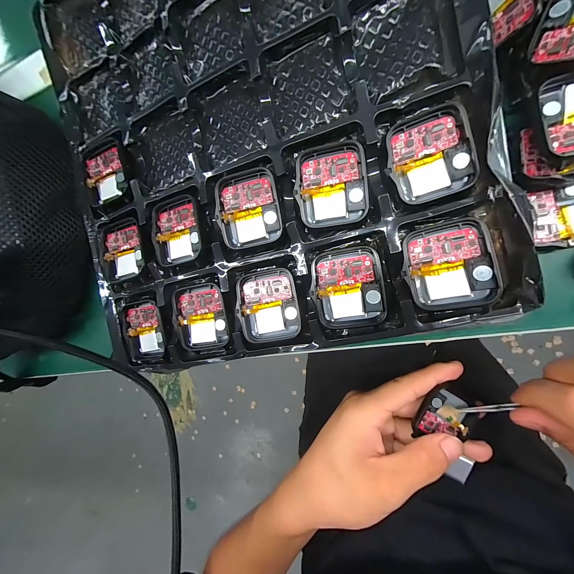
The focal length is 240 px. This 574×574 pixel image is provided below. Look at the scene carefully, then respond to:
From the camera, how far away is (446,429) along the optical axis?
179 millimetres

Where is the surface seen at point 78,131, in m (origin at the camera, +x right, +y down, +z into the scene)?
(-0.159, -0.119, 0.185)

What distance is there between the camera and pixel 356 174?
0.130 meters

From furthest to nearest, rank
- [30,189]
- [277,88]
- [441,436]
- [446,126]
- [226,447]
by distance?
1. [226,447]
2. [30,189]
3. [441,436]
4. [277,88]
5. [446,126]

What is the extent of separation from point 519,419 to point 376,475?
95 millimetres

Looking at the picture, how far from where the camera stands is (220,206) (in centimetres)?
14.3

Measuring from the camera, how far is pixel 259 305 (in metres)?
0.149

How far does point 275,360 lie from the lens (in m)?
0.886

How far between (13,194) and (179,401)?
980 mm

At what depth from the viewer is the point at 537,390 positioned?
13.9 centimetres

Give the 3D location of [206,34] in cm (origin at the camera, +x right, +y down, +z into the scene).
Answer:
(-5.0, -15.8, 15.1)

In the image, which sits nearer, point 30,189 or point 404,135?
point 404,135

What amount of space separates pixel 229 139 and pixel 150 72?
0.083 m

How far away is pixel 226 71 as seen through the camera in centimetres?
14.9

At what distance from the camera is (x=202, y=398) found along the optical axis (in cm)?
97.0

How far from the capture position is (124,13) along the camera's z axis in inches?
6.68

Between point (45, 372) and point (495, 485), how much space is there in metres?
0.489

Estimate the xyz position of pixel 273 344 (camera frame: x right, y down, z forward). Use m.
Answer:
(-0.008, 0.034, 0.145)

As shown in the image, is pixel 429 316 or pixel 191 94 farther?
pixel 191 94

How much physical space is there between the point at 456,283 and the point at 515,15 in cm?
15.1

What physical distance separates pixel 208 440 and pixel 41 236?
103.4 centimetres

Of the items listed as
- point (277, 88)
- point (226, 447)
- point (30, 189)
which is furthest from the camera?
point (226, 447)
